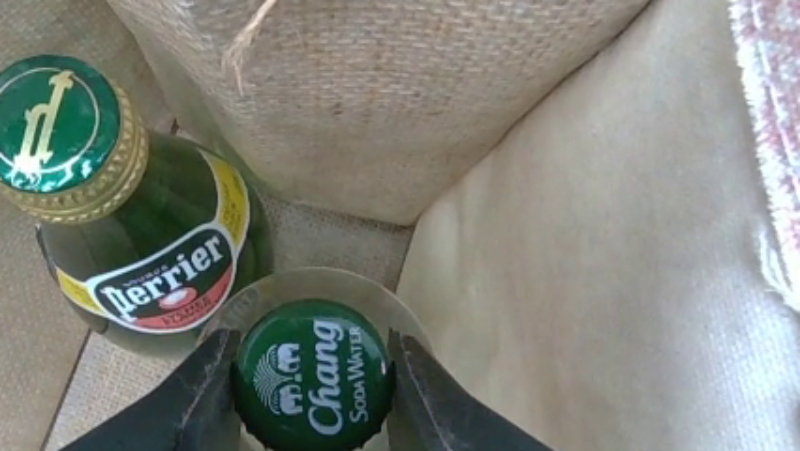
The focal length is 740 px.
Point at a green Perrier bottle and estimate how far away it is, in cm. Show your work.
Pixel: (153, 226)
Endpoints: (45, 255), (171, 137)
Size in the image = sqrt((171 - 45)^2 + (255 - 137)^2) = 173 px
True size: about 4.1 cm
Distance from the camera = focal length * true size / size in the image = 740 * 4.1 / 173 = 17.5 cm
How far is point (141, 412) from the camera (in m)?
0.100
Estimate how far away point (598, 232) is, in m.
0.123
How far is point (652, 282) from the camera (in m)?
0.108
